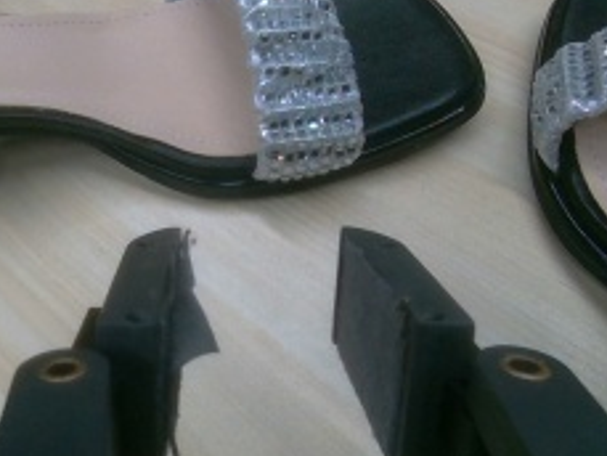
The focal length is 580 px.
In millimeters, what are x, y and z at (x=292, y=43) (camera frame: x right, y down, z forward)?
(-3, -50, 159)

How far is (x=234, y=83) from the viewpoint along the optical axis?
0.633 feet

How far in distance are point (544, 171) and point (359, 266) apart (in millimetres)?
97

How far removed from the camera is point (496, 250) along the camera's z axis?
0.554 ft

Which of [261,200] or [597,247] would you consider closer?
[597,247]

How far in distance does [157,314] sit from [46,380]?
16 mm

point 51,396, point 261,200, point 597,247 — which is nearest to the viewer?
point 51,396

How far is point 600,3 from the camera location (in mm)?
188

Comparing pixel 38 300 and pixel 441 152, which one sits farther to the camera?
pixel 441 152

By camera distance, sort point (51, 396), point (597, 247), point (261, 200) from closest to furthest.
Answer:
point (51, 396)
point (597, 247)
point (261, 200)

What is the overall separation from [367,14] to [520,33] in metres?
0.055

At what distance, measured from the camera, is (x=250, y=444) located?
14.2 centimetres

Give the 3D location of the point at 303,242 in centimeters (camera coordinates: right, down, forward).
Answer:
(-0.1, 0.4, 17.1)

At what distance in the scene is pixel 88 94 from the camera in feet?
0.582

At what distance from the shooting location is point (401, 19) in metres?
0.195

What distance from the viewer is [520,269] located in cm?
16.6

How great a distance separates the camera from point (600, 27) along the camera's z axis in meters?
0.183

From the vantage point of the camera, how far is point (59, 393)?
59 mm

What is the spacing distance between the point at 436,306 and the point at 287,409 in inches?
3.12

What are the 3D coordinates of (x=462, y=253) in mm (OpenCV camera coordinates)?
(43, 7, 169)

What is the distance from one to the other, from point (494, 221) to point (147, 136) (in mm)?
104

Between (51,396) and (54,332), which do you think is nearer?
(51,396)

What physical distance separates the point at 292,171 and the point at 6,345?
9.7 centimetres
